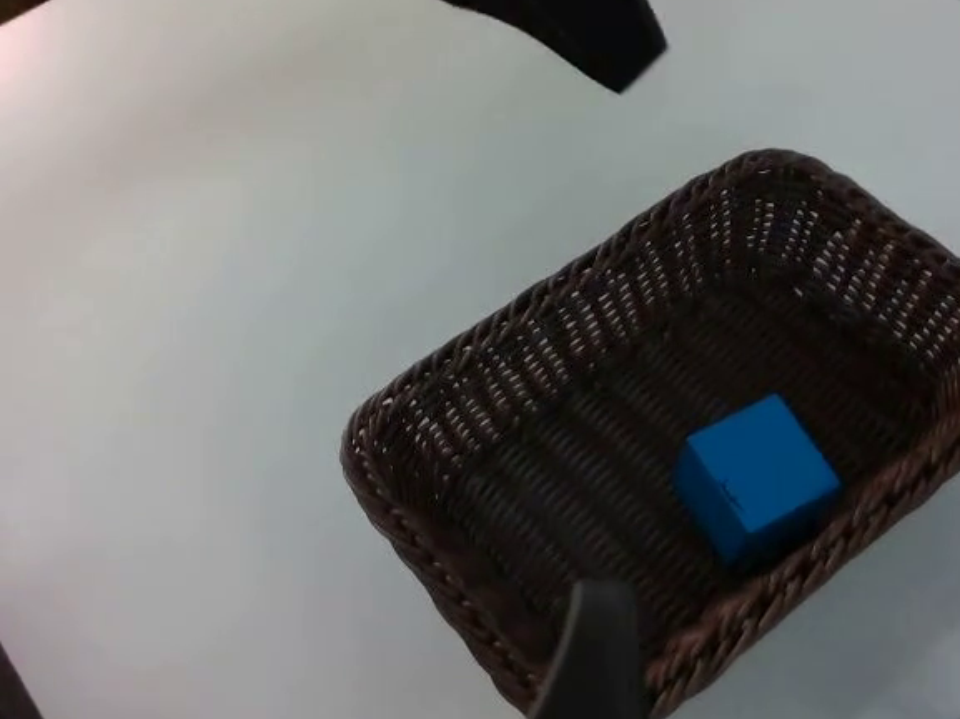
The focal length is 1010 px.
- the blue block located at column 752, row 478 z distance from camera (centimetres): 45.8
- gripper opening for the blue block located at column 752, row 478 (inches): 2.7
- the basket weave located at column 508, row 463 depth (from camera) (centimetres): 53.6
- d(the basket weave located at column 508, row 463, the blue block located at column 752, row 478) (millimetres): 136
